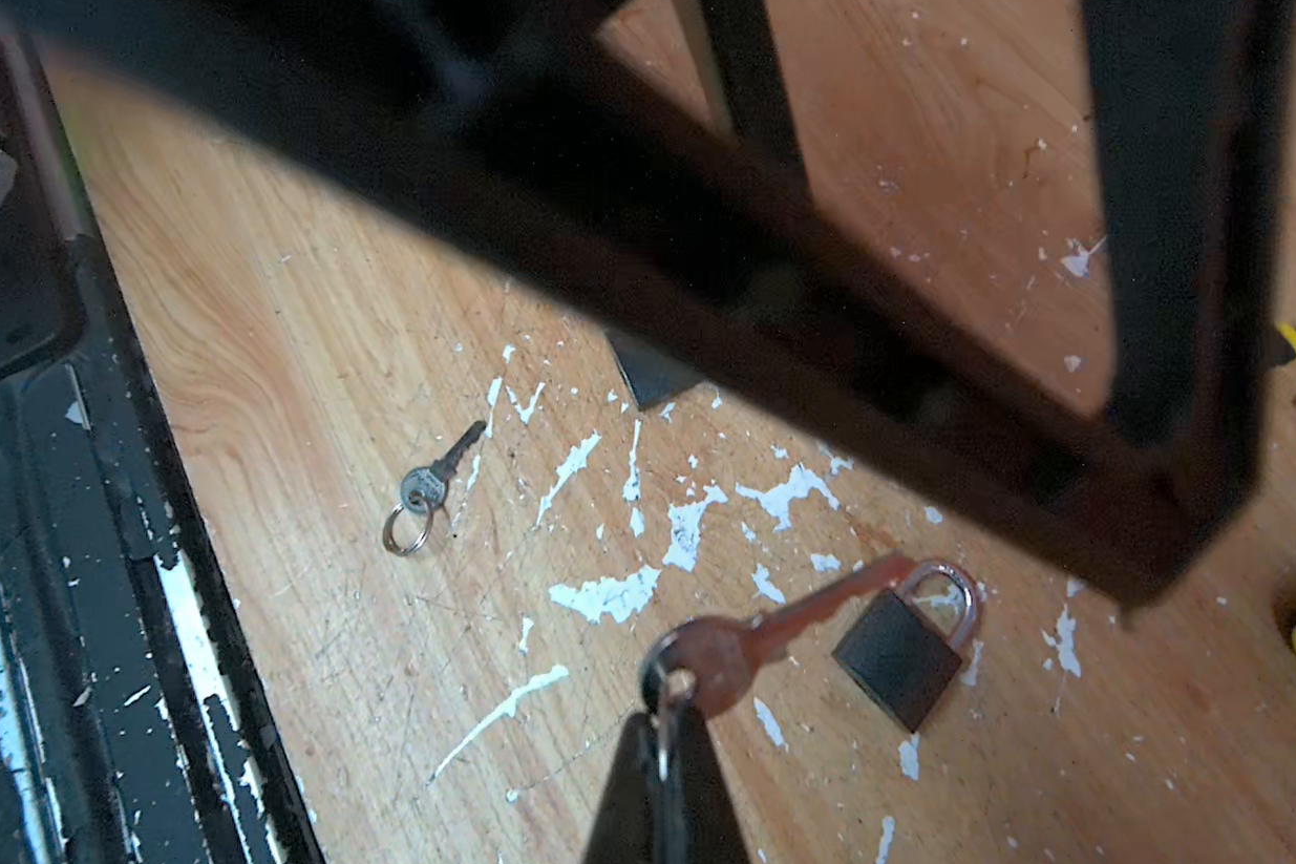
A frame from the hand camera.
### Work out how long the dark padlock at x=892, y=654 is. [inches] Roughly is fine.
2in.

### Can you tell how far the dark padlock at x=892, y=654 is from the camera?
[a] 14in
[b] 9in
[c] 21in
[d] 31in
b

